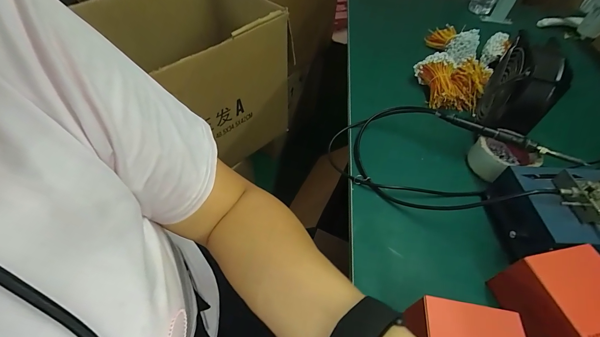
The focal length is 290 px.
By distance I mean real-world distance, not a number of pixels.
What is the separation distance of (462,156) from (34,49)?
0.546 meters

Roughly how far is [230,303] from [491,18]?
1.049m

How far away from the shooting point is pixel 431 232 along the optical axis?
392 mm

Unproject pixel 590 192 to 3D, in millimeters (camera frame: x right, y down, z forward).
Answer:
(335, 28, 332)

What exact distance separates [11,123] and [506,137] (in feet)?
1.754

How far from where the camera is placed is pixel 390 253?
14.78 inches

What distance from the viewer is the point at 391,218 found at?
1.322 ft

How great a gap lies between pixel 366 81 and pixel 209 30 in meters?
1.045

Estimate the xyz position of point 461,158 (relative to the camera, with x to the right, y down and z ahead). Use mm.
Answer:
(281, -17, 503)

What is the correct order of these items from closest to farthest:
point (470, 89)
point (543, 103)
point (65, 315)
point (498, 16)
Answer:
point (65, 315) < point (543, 103) < point (470, 89) < point (498, 16)

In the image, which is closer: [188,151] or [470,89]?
[188,151]

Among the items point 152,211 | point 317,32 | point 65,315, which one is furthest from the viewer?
point 317,32

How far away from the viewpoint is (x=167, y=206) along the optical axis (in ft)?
0.761

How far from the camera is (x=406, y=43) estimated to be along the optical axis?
51.16 inches

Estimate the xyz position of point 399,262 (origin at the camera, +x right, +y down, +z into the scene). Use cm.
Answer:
(12.8, 12.1, 37.1)

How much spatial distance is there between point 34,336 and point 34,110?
105mm

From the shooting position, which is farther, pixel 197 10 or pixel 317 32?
pixel 317 32

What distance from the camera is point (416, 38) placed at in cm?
122.3

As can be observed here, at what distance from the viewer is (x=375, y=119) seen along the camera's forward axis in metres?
0.518

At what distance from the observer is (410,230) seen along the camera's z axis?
39.3 centimetres

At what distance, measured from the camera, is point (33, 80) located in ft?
0.464

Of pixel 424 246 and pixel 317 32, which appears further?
pixel 317 32

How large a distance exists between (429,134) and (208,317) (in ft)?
1.471
